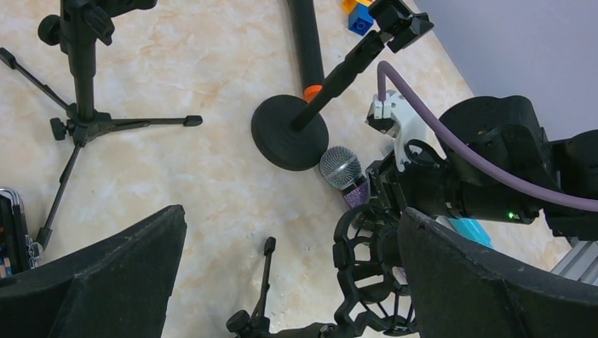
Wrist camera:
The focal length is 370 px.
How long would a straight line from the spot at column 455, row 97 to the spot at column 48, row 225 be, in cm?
around 68.3 cm
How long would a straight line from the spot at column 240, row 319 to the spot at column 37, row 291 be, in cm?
around 27.7 cm
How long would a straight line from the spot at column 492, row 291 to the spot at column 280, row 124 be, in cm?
around 41.4 cm
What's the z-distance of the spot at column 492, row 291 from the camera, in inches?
around 3.1 in
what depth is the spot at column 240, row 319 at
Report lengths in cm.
around 31.9 cm
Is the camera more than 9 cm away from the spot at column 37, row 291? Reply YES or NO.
NO
